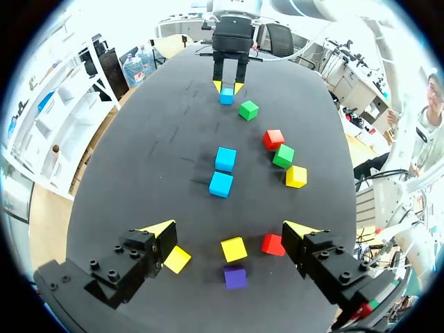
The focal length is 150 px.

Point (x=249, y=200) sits 24.6 centimetres from the camera.
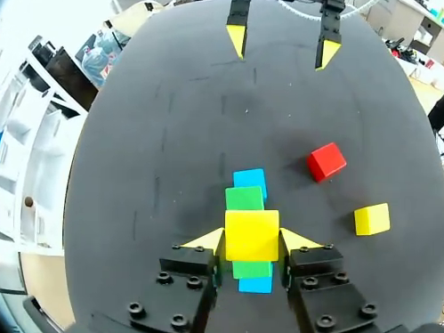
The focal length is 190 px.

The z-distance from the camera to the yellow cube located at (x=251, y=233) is 10.1 centimetres.
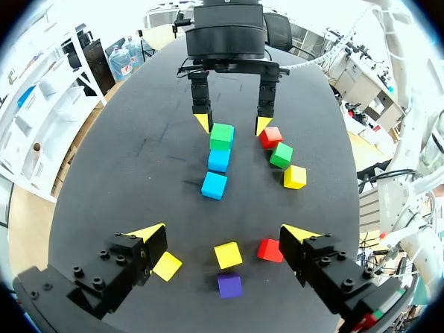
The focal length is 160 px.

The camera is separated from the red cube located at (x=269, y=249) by 18.9 centimetres.
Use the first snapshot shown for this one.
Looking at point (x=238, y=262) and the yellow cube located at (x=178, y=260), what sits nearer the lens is the yellow cube located at (x=178, y=260).
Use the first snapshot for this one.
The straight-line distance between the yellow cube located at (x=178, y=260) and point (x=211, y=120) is 27.8 centimetres.
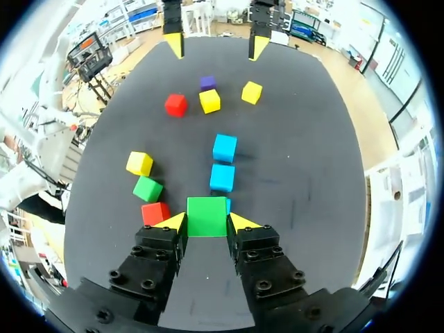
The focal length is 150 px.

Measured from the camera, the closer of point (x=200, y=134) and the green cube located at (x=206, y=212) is the green cube located at (x=206, y=212).
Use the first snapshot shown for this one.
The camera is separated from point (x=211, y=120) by 31.0 centimetres.
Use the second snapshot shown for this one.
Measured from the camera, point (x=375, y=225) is 13.8 centimetres away.
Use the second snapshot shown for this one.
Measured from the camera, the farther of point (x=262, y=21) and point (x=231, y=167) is point (x=262, y=21).
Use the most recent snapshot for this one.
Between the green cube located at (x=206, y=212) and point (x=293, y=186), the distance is 17.0 centimetres.
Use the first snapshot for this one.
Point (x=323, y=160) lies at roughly 29.7 centimetres from the camera.
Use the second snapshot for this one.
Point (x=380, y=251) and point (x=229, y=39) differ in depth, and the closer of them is point (x=380, y=251).
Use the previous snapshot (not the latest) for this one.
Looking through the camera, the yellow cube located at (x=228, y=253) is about 18.4 centimetres away.
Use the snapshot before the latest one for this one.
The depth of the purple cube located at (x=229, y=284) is 16.4 centimetres.
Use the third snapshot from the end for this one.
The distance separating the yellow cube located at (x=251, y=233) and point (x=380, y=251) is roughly 19.1 centimetres.
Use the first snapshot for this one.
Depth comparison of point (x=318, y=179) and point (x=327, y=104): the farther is point (x=327, y=104).
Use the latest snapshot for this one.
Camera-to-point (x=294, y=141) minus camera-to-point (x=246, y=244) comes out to 17.5 centimetres.
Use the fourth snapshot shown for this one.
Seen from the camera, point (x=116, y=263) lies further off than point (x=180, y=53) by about 3.5 centimetres.
